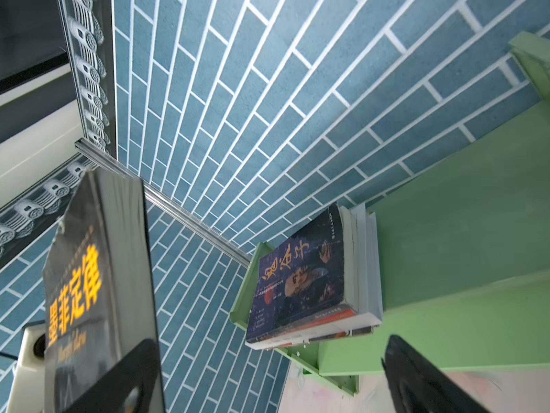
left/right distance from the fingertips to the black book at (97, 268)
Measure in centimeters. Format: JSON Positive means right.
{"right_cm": -8.3}

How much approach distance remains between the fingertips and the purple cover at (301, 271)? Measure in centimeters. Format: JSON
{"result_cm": 21.3}

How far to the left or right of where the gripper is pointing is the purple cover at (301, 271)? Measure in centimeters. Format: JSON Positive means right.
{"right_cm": 5.5}

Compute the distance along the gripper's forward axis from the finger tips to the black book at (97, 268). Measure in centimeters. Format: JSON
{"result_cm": 3.1}

